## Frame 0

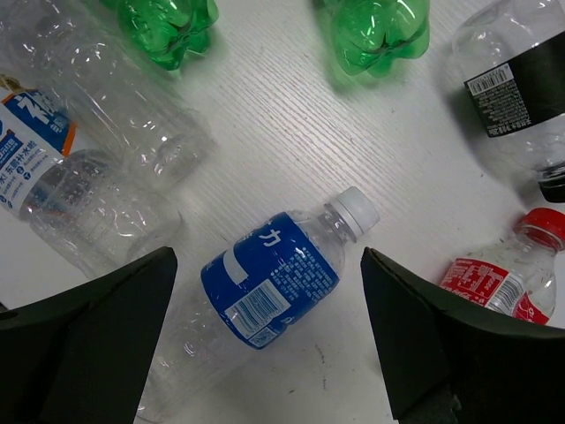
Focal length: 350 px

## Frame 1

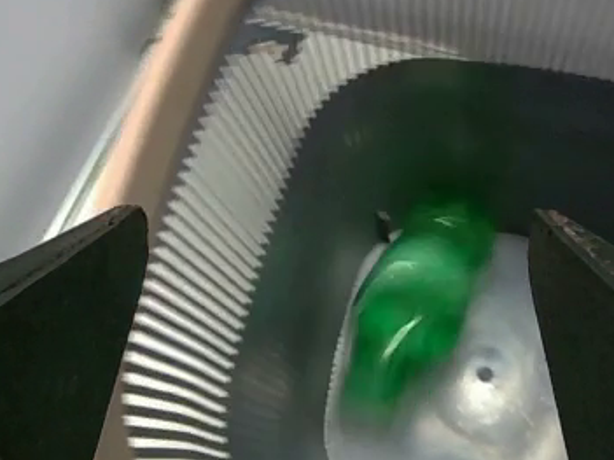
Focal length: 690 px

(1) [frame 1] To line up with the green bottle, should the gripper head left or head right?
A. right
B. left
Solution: A
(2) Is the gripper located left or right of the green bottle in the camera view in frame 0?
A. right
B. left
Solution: B
